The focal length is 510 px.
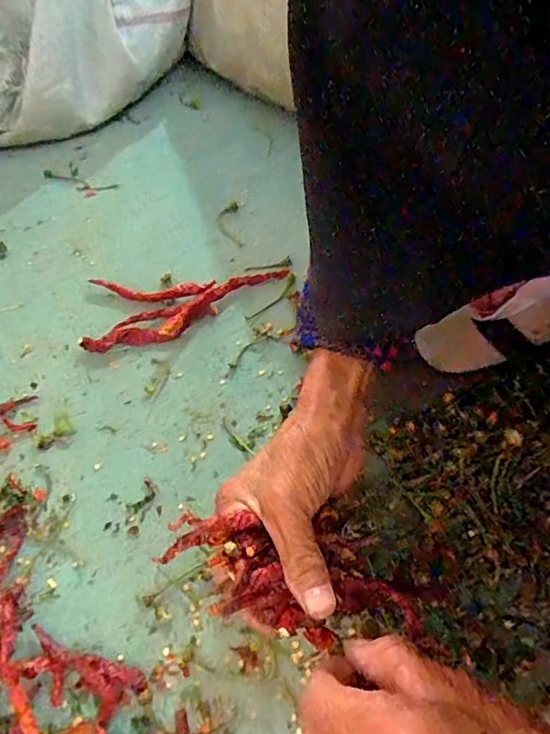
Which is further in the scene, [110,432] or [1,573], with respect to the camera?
[110,432]

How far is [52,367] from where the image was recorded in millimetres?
447

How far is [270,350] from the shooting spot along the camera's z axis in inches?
17.60

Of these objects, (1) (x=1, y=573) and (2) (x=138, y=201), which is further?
(2) (x=138, y=201)

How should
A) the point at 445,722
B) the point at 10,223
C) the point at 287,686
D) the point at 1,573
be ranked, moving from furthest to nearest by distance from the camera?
the point at 10,223
the point at 1,573
the point at 287,686
the point at 445,722

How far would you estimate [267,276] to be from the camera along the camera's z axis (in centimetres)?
49.2

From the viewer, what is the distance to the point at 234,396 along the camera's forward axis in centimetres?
42.4

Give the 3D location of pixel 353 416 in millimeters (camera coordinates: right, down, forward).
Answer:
(44, 28, 291)

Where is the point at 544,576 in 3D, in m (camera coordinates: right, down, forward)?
(0.172, 0.133, 0.338)

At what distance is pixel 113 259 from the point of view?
511 mm

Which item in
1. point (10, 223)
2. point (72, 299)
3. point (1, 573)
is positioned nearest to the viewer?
point (1, 573)

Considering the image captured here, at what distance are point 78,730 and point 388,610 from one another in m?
0.201

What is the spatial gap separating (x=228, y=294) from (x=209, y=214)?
0.408 ft

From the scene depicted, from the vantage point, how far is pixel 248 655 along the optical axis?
1.075 feet

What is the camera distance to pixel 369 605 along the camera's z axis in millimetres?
342

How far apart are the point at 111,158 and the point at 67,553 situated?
46.4 cm

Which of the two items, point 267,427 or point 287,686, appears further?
point 267,427

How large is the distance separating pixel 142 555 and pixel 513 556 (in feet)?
0.819

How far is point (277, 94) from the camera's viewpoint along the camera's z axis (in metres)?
0.662

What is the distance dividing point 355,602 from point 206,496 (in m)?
0.125

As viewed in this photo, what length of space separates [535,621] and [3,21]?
0.809m

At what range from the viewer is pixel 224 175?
1.927 feet

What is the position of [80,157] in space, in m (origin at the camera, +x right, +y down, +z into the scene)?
(-0.241, -0.259, 0.605)
